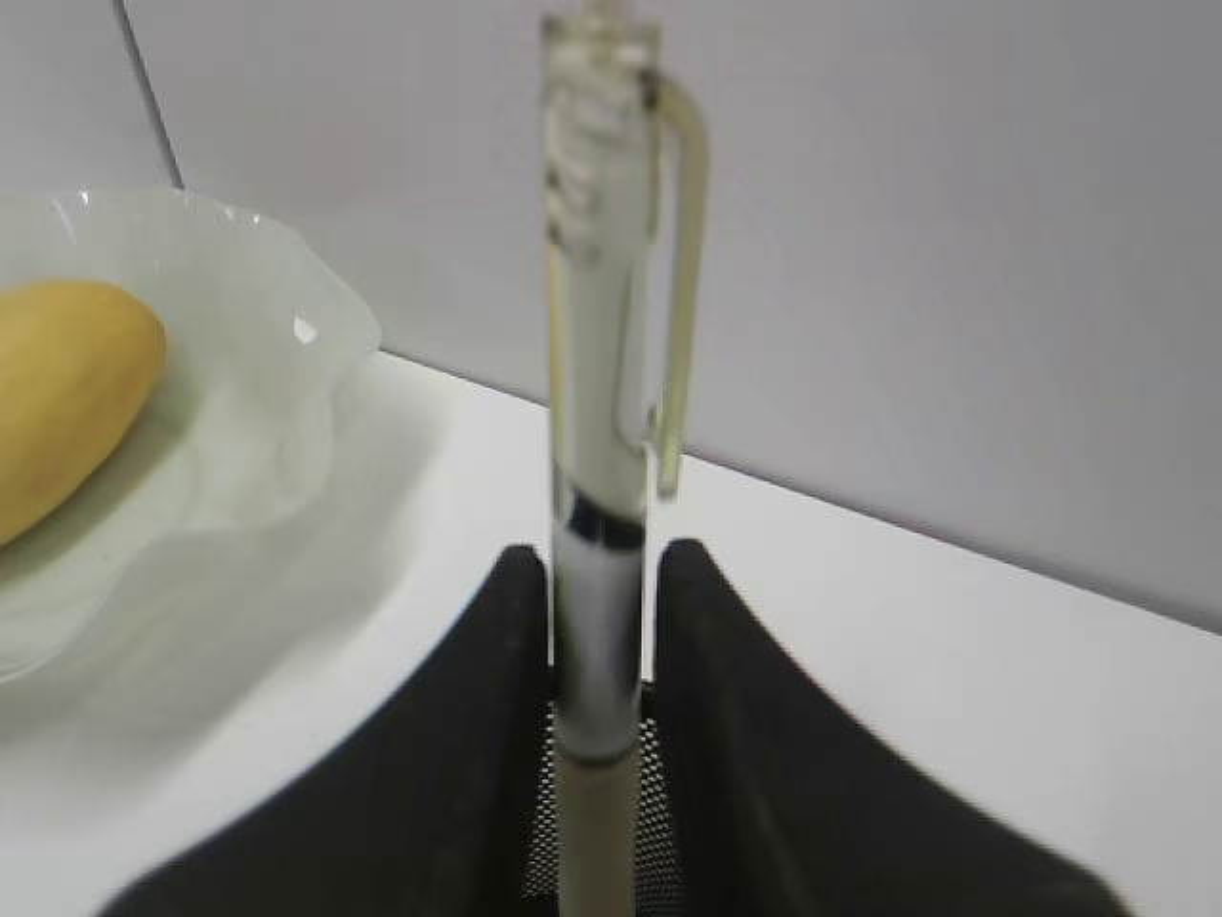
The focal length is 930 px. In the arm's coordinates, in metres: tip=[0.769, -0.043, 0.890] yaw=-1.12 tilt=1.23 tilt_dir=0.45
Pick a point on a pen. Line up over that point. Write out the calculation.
Pen: at (604, 480)
Going straight down, the gripper lands at: (606, 620)
Error right in the picture ≈ -0.001 m
Error up in the picture ≈ 0.000 m
Picture right, in the arm's axes = (cos(yaw), sin(yaw)) = (cos(-1.12), sin(-1.12)) = (0.436, -0.900)
Picture up, in the arm's axes = (-sin(yaw), cos(yaw)) = (0.900, 0.436)
Move = error right × picture right + error up × picture up = -0.001 × (0.436, -0.900) + 0.000 × (0.900, 0.436) = (0.000, 0.001) m
New position = tip + move = (0.769, -0.043) + (0.000, 0.001) = (0.769, -0.042) m
Distance to move = √(0.000² + 0.001²) = 0.001 m
Already lined up (within 0.02 m)? 0.001 < 0.02, so yes
